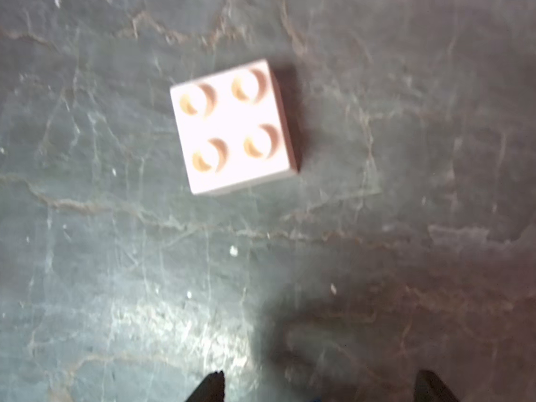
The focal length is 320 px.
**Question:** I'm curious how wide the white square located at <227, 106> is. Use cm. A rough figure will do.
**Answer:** 3 cm

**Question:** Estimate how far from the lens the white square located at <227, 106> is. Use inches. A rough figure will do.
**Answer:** 4 in

